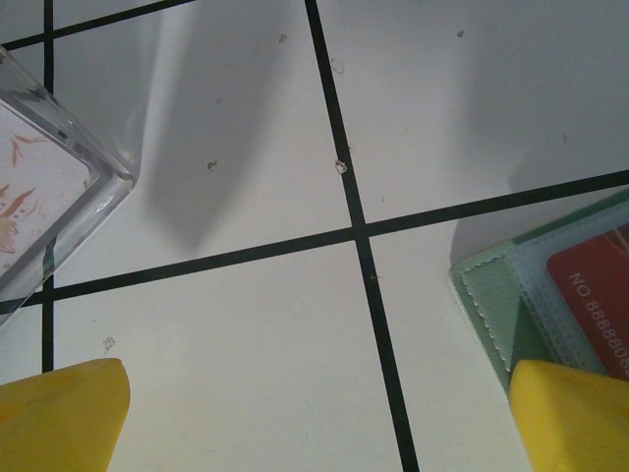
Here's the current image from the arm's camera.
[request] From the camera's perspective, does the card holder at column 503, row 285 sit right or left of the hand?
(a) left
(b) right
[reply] (b) right
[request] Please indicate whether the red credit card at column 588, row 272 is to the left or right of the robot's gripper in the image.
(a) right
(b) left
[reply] (a) right
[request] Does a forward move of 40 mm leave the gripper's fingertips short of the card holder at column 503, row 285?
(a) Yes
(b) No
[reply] (b) No
